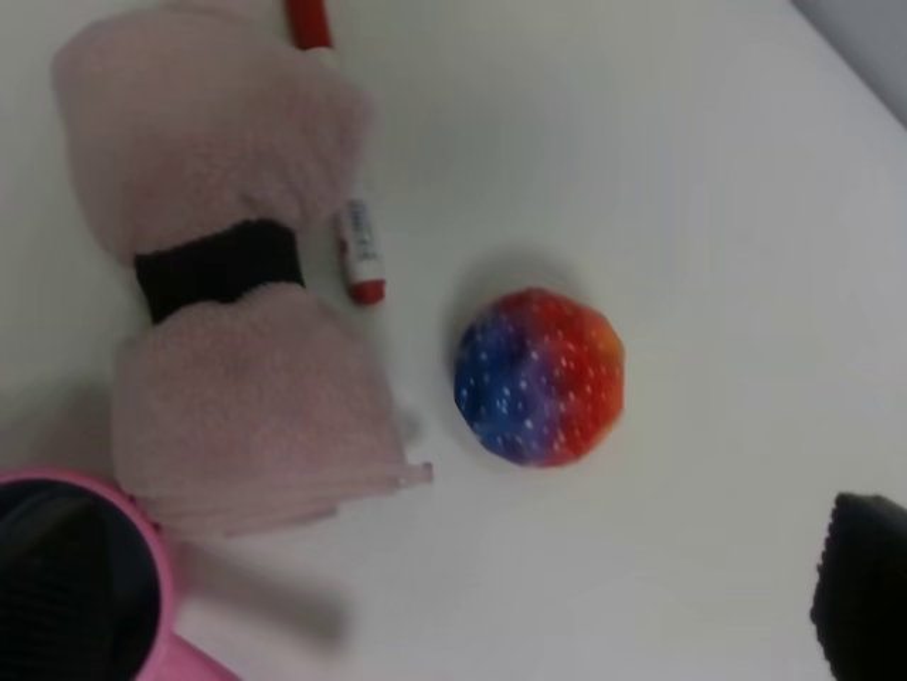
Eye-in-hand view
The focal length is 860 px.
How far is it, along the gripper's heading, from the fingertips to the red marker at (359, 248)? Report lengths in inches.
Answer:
9.3 in
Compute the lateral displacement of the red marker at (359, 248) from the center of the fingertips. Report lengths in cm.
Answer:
Left: 3.4 cm
